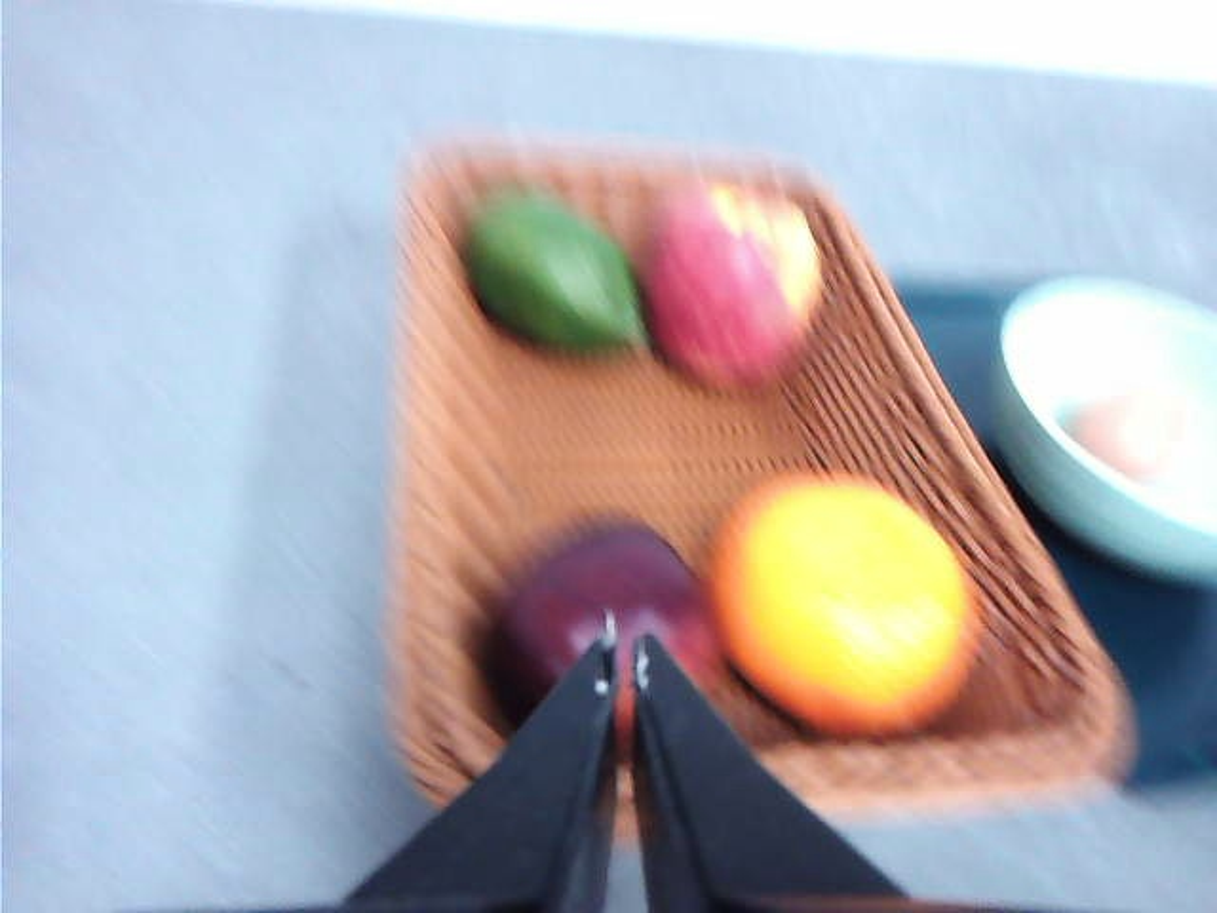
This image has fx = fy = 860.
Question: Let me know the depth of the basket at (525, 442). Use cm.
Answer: It's about 35 cm away.

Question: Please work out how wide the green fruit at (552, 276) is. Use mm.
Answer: The green fruit at (552, 276): about 55 mm.

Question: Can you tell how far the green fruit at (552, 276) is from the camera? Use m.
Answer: Somewhere near 0.35 m.

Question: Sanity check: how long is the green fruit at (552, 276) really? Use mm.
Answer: 87 mm end to end.

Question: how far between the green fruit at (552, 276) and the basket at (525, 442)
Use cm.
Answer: Roughly 7 cm.

